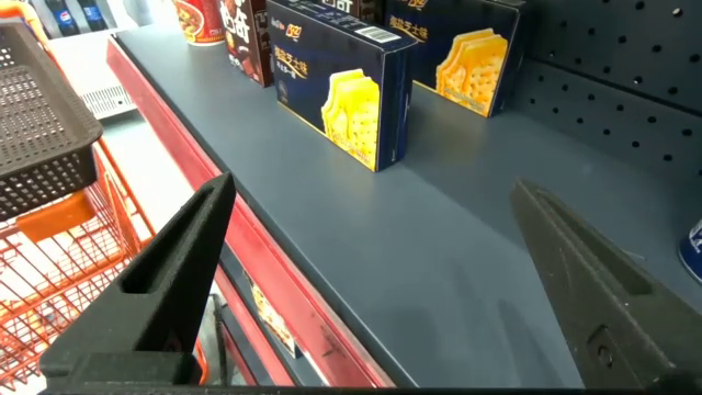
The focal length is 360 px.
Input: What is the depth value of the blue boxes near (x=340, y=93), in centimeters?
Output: It's roughly 30.2 cm from the lens.
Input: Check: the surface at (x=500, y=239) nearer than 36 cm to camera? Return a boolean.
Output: true
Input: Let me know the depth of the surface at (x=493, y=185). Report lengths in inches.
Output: That's 11.5 in.
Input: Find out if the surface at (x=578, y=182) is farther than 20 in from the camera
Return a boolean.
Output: false
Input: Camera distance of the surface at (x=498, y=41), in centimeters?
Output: Estimated at 32.9 cm.
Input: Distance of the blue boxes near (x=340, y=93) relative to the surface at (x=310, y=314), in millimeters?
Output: Straight line: 179 mm.
